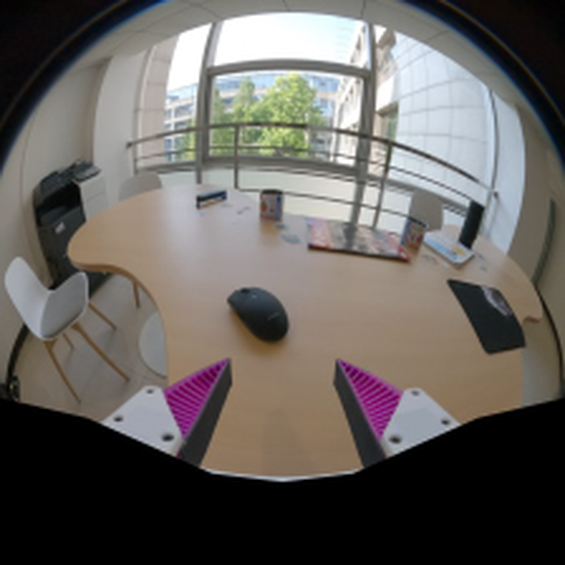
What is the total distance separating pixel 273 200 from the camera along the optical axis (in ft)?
1.966

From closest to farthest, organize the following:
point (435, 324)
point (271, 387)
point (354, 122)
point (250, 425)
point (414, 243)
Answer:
point (250, 425) → point (271, 387) → point (435, 324) → point (414, 243) → point (354, 122)

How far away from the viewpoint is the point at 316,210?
193.9 centimetres

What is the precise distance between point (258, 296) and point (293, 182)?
174.3 cm

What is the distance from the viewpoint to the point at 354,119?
140.3cm

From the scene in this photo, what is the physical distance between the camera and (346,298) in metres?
0.379

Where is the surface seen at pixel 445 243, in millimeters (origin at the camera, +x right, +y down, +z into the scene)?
(596, -141, 638)

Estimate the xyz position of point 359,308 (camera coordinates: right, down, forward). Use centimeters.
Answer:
(13.0, 4.6, 35.9)

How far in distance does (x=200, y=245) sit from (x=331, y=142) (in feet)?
5.380

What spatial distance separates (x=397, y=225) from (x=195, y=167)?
201.5 cm

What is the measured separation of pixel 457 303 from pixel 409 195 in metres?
1.707

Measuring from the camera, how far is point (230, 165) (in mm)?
1784

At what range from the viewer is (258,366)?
0.861 ft

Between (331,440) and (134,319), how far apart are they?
1.498 metres

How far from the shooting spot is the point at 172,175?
1.939 metres

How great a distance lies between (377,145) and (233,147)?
1.252 metres

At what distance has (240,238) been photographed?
1.766 ft

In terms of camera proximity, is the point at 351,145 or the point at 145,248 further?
the point at 351,145

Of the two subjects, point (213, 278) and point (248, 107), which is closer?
point (213, 278)

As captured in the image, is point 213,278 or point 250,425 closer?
point 250,425

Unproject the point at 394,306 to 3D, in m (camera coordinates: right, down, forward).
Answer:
(0.206, 0.046, 0.370)

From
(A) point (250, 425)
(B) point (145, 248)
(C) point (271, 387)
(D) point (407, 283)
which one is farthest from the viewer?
(B) point (145, 248)

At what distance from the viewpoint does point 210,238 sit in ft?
1.742
